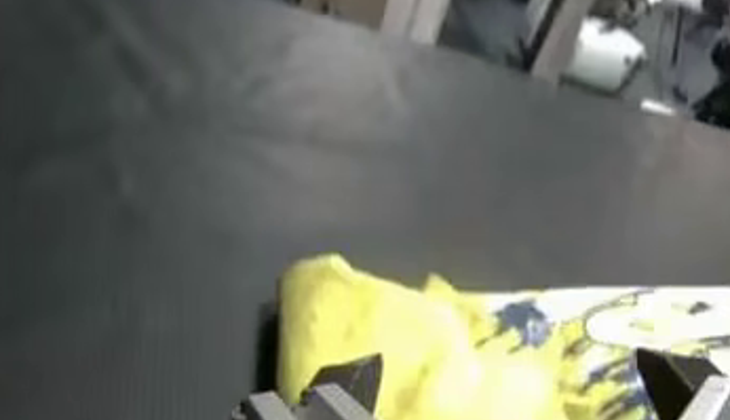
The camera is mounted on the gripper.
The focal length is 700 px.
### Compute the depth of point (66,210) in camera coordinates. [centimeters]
34.7 cm

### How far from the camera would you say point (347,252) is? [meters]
0.383 m

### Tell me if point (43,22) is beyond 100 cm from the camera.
no

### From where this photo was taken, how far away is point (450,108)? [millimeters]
576 mm

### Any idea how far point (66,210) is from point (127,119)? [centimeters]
8.9 cm

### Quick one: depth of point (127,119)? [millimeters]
419 mm

